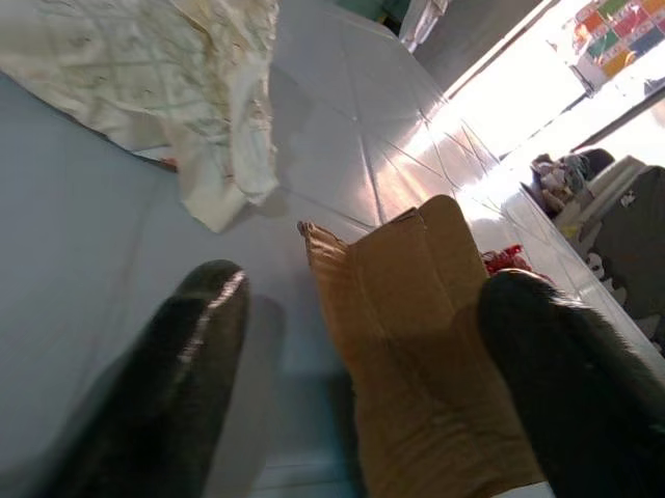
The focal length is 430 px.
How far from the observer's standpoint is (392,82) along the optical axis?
0.464 meters

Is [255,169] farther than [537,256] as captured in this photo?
No

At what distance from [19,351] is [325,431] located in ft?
0.277

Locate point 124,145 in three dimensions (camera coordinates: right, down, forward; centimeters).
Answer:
(-7.1, -3.5, 14.2)

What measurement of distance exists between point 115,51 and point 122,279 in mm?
83

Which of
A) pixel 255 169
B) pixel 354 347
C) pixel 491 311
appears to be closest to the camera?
pixel 491 311

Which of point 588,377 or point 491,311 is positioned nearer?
point 588,377

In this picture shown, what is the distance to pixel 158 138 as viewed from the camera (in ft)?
0.484

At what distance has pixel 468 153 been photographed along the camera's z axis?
1.685ft

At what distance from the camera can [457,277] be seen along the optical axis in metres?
0.131

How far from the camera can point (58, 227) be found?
0.114 m

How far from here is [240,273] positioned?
0.099 meters

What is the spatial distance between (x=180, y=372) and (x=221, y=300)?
0.062 ft

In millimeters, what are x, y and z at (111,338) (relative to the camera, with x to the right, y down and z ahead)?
(-57, 23, 107)

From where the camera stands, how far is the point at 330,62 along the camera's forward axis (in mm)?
357

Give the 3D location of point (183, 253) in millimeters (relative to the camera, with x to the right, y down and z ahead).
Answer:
(-49, 2, 137)

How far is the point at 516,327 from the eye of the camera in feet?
0.278

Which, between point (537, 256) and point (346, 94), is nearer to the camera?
point (346, 94)

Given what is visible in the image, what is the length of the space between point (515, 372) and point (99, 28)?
0.165 metres

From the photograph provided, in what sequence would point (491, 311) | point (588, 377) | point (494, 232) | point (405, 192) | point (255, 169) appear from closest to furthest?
point (588, 377)
point (491, 311)
point (255, 169)
point (405, 192)
point (494, 232)

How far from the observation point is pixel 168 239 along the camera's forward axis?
0.447 feet

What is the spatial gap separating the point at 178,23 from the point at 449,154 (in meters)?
0.346

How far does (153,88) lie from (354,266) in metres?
0.096
